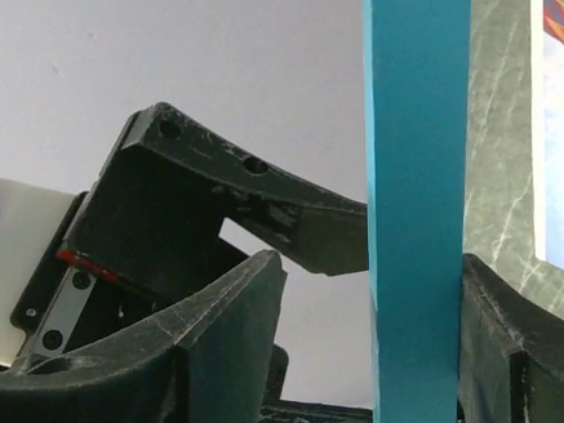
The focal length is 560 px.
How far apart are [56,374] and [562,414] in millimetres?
60

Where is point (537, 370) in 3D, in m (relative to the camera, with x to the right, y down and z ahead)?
(0.032, 0.020, 0.067)

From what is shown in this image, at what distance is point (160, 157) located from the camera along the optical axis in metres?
0.205

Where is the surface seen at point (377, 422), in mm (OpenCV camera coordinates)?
(24, 52, 138)

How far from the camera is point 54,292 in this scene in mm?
196

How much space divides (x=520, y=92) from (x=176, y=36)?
37.7cm

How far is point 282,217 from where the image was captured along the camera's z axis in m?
0.216

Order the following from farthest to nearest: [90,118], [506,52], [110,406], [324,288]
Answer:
[324,288], [90,118], [506,52], [110,406]

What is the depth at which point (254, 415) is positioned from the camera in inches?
5.12

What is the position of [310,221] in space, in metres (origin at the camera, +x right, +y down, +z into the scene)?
(0.011, 0.004, 0.214)

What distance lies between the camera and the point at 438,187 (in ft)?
0.372

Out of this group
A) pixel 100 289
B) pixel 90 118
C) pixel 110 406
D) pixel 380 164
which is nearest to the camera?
pixel 110 406

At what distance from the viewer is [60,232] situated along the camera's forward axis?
0.200 meters

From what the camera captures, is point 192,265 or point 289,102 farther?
point 289,102

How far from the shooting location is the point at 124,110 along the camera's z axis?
645mm

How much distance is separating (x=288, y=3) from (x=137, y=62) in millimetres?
178

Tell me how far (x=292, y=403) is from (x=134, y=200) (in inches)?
3.47

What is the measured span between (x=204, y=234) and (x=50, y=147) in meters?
0.474

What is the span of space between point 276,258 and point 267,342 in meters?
0.021

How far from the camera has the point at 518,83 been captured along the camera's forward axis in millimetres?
560

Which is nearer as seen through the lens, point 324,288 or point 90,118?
point 90,118

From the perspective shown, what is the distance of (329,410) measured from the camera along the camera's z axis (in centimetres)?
17.3
